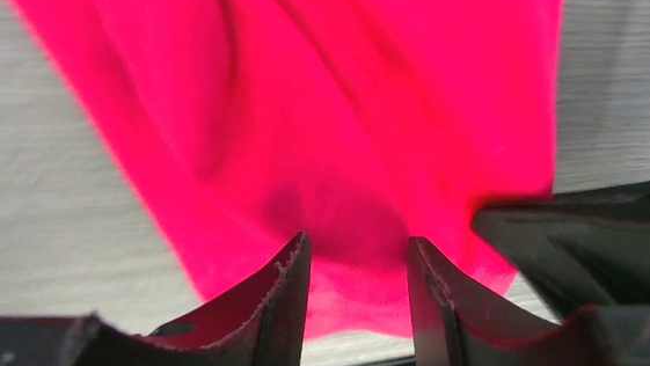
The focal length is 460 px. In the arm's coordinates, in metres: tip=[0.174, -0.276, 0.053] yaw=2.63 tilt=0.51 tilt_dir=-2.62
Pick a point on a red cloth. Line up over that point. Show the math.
Red cloth: at (338, 77)
Spot straight below the gripper: (343, 211)
Offset right in the image ≈ 0.000 m
Offset up in the image ≈ 0.049 m
Image right, in the arm's axes = (cos(yaw), sin(yaw)) = (cos(2.63), sin(2.63)) = (-0.872, 0.490)
Image up, in the arm's axes = (-sin(yaw), cos(yaw)) = (-0.490, -0.872)
Move = offset right × image right + offset up × image up = 0.000 × (-0.872, 0.490) + 0.049 × (-0.490, -0.872) = (-0.024, -0.043) m
Target = tip + move = (0.174, -0.276) + (-0.024, -0.043) = (0.150, -0.319) m
Length of the move = √((-0.024)² + (-0.043)²) = 0.049 m
Lined up already (within 0.02 m)? 0.049 ≥ 0.02, so no
